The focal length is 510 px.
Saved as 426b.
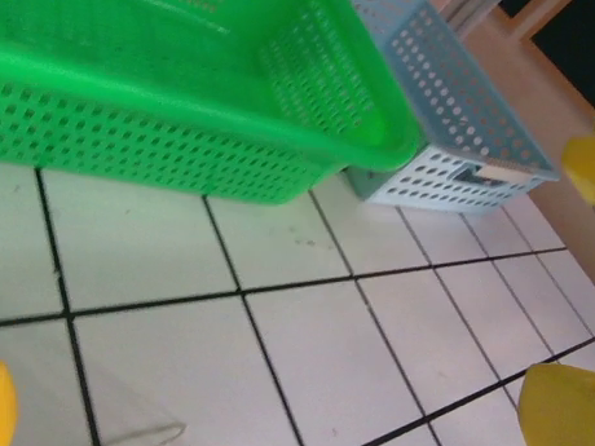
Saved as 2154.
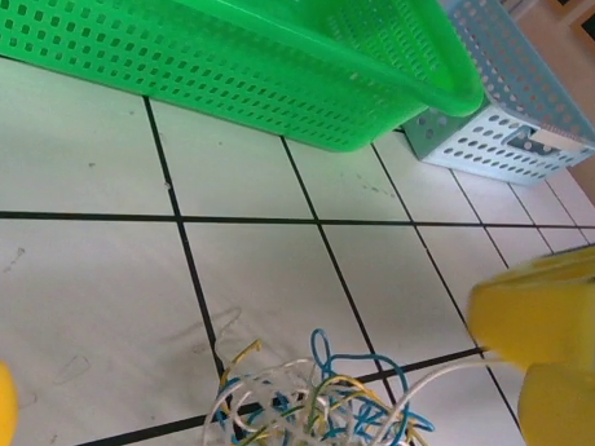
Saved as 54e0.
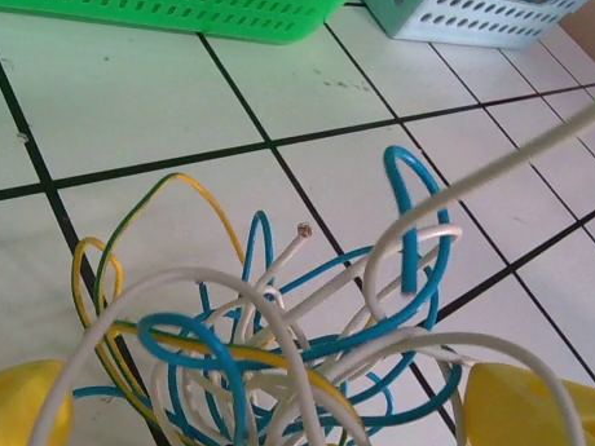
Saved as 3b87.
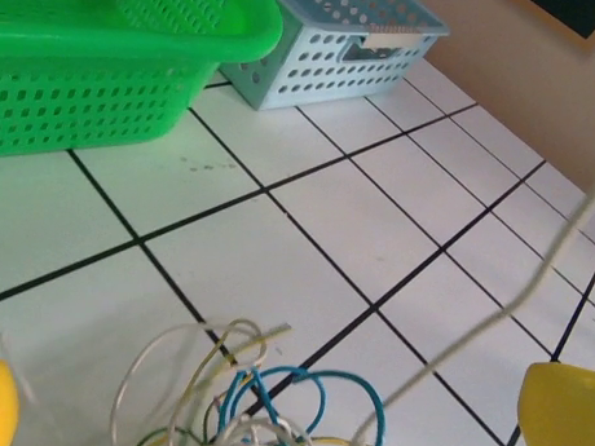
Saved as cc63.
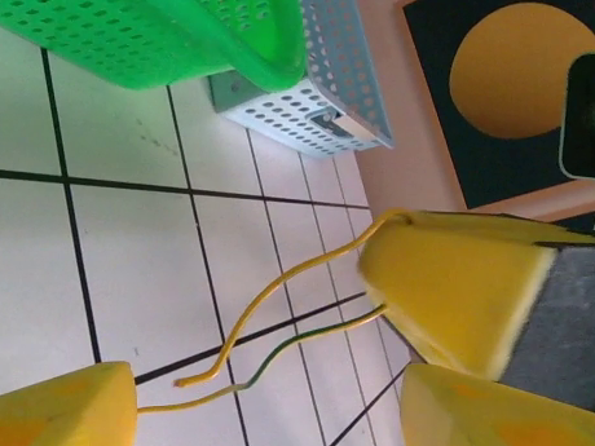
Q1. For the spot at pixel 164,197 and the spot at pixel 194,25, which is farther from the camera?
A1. the spot at pixel 164,197

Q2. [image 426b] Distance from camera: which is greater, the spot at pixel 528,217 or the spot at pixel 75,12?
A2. the spot at pixel 528,217

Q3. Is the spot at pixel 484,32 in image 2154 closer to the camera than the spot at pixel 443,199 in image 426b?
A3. nope

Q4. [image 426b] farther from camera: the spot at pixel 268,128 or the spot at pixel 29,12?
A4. the spot at pixel 29,12

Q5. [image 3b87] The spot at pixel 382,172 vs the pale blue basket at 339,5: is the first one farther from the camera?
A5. nope

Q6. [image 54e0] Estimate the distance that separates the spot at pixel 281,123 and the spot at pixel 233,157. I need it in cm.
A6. 3.9 centimeters

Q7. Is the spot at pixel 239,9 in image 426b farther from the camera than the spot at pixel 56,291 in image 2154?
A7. yep

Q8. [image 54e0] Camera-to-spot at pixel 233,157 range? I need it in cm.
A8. 21.3 centimeters

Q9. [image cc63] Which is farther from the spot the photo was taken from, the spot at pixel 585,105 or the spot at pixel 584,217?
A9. the spot at pixel 584,217

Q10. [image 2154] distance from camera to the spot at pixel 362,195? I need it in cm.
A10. 37.8 centimeters

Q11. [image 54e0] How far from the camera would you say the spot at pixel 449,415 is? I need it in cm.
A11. 19.7 centimeters

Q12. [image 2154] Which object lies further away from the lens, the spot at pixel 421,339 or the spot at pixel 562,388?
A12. the spot at pixel 421,339

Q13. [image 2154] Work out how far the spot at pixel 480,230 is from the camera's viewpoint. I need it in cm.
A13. 45.4 centimeters

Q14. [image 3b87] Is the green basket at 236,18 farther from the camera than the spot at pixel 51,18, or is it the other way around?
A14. the spot at pixel 51,18

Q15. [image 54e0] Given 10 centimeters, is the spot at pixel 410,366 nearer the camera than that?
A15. nope

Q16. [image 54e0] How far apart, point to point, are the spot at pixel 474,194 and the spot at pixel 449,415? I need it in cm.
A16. 13.6 centimeters

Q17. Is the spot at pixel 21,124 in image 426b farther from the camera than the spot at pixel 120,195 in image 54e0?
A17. yep

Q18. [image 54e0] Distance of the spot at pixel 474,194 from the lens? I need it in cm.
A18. 29.2 centimeters

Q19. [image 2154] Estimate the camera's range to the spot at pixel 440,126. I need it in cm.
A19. 43.7 centimeters

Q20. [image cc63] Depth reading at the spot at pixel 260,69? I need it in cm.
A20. 23.3 centimeters

